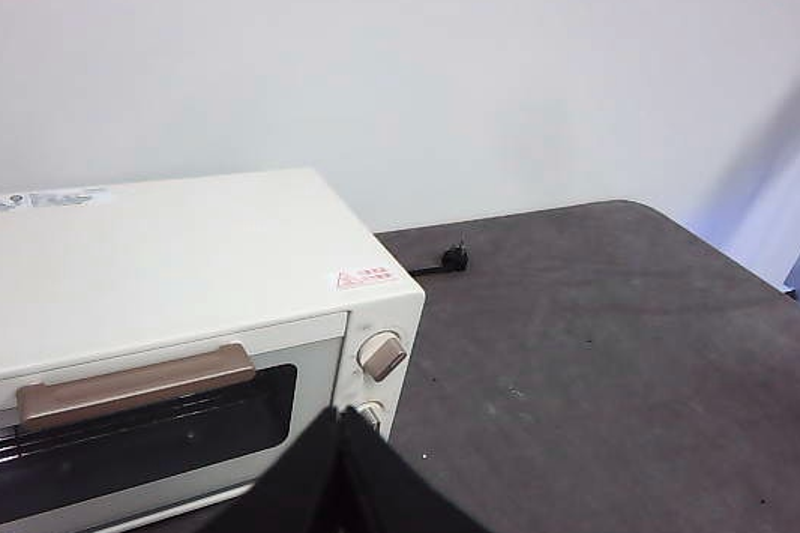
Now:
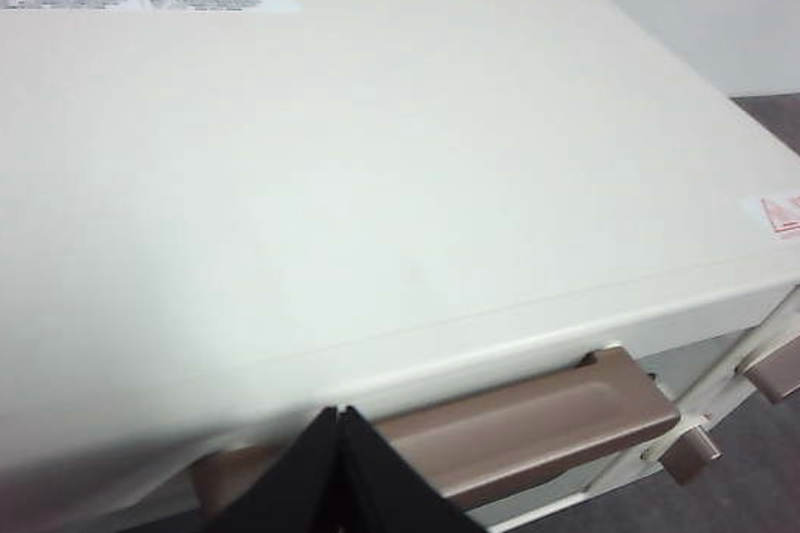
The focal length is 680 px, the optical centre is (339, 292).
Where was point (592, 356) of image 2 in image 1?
[221, 347]
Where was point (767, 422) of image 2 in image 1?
[491, 426]
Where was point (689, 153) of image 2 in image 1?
[313, 253]
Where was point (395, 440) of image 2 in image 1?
[108, 380]
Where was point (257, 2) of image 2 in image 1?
[91, 198]
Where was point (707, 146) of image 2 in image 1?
[327, 249]
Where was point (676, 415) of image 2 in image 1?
[251, 367]
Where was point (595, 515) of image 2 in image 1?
hidden
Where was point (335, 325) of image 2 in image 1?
[83, 335]
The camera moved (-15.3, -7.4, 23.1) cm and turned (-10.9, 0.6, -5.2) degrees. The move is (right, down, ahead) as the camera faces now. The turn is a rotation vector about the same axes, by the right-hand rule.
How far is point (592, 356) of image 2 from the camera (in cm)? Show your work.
In image 1: (221, 347)
Lens distortion: small
Corrected for the turn = (221, 347) rotated by (10.9, -0.6, 5.2) degrees = (214, 206)
Parallax in x = 214 - 592 = -378 px
Pixels from centre = 214 - 339 = -125 px
Depth = (focal length × move right - pixels from centre × move ahead) / parallax = (680 × (-15.3) - (-125) × 23.1) / (-378) = (-10404 - (-2887.5)) / (-378) = -7516.5 / (-378) = 19.9 cm
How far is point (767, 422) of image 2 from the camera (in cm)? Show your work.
In image 1: (491, 426)
Lens distortion: small
Corrected for the turn = (491, 426) rotated by (10.9, -0.6, 5.2) degrees = (474, 307)
Parallax in x = 474 - 767 = -293 px
Pixels from centre = 474 - 339 = 135 px
Depth = (focal length × move right - pixels from centre × move ahead) / parallax = (680 × (-15.3) - 135 × 23.1) / (-293) = (-10404 - 3118.5) / (-293) = -13522.5 / (-293) = 46.2 cm
